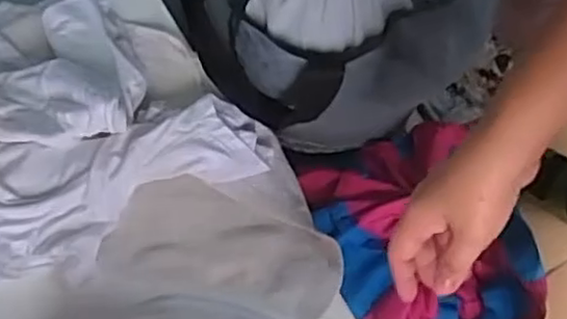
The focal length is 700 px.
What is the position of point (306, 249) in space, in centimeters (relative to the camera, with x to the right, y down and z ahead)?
(2.4, 9.6, 73.8)

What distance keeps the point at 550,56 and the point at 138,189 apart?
45.0 cm

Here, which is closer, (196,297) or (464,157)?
(464,157)

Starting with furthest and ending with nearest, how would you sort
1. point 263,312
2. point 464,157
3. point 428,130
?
point 428,130 → point 263,312 → point 464,157

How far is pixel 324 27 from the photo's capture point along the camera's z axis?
614 millimetres

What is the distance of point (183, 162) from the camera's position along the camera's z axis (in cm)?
73.3

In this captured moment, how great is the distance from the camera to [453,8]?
2.141 ft

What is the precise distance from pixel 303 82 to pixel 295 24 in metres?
0.055

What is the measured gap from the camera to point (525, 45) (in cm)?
135.4

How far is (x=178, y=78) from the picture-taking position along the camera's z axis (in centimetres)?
78.2

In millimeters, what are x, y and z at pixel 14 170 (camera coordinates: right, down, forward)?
(-279, 12, 718)

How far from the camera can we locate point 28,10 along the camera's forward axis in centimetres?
79.5

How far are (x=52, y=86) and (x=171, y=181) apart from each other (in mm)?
158

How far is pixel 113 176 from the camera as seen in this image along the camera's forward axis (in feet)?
2.356

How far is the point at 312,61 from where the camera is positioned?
1.995 feet

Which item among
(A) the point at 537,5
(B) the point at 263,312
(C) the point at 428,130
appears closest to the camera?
(B) the point at 263,312

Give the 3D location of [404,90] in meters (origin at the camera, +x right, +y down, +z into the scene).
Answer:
(0.122, -0.069, 0.714)

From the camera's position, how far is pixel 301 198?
76.4 centimetres

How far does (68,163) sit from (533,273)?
0.637 metres

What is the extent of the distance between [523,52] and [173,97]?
832 millimetres

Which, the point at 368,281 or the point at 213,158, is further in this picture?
the point at 368,281

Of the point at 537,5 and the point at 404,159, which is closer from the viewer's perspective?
the point at 404,159

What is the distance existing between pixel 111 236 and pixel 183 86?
0.185 metres
